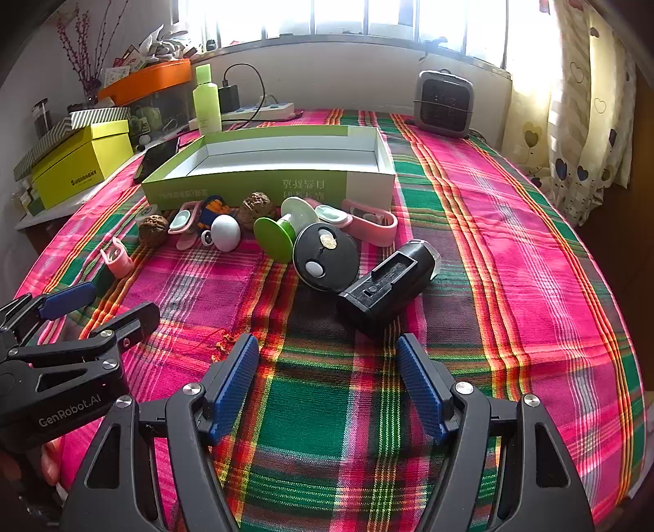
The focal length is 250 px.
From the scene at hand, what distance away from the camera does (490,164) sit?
31.9cm

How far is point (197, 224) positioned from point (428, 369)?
0.190 meters

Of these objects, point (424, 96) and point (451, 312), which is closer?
point (451, 312)

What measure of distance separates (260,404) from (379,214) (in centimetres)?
14.4

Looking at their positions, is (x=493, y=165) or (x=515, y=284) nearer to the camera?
(x=515, y=284)

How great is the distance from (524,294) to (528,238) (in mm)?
85

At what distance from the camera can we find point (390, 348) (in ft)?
0.403

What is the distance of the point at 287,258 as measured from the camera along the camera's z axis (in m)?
0.158

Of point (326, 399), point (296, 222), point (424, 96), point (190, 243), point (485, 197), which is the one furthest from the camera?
point (424, 96)

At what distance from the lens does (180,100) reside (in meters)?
0.516

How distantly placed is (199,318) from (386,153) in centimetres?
20.5

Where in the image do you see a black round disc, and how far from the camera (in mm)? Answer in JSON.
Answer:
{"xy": [326, 256], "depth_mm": 144}

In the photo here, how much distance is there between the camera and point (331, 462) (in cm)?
8.5

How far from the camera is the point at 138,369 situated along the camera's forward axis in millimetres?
109

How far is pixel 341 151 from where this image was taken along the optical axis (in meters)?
0.296

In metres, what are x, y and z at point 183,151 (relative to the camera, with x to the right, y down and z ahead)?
(-0.178, -0.156, 0.253)

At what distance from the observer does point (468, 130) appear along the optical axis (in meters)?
0.382

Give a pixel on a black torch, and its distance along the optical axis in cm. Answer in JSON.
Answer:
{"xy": [388, 282], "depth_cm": 12.7}

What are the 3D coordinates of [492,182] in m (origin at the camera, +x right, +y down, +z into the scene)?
(0.224, -0.123, 0.265)
